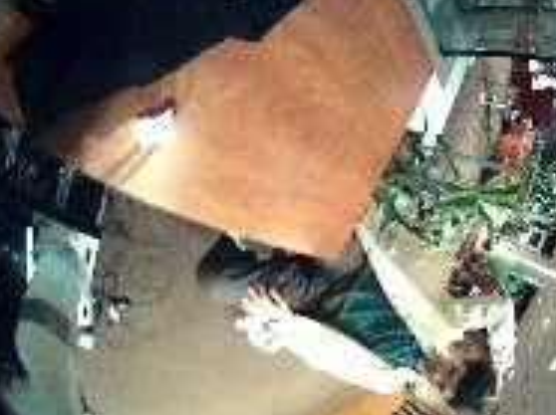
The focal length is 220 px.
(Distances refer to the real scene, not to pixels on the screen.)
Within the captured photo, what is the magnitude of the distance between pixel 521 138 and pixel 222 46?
5.202 m

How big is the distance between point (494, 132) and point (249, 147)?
16.217 ft

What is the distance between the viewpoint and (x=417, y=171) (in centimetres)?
72.7

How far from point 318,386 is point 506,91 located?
237.63 inches

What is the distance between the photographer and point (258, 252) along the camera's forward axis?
109.6 centimetres

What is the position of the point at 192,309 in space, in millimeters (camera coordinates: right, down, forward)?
(-526, 596, 1295)

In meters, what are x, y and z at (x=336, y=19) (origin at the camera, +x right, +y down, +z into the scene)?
(0.080, -0.323, 0.297)

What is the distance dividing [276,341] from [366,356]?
86.9cm

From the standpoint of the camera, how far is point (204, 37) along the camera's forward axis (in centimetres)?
23.9

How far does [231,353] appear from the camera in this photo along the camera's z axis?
5.224 feet

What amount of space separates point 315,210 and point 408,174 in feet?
1.596

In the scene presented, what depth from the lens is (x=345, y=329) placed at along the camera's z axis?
753 millimetres

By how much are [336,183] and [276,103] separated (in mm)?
203

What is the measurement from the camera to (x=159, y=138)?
27.2 centimetres

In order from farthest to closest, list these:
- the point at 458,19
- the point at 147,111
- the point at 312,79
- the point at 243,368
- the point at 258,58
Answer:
the point at 243,368
the point at 458,19
the point at 312,79
the point at 258,58
the point at 147,111

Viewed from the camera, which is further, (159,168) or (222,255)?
(222,255)

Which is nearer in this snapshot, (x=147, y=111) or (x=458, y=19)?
(x=147, y=111)

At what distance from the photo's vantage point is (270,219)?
402 mm

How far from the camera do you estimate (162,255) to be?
1.103m

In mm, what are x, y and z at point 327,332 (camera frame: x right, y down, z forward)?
(152, 452, 739)

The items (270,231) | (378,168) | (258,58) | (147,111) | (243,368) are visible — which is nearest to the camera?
(147,111)

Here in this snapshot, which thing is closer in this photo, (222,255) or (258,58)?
(258,58)

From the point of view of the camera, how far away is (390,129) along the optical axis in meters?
0.456
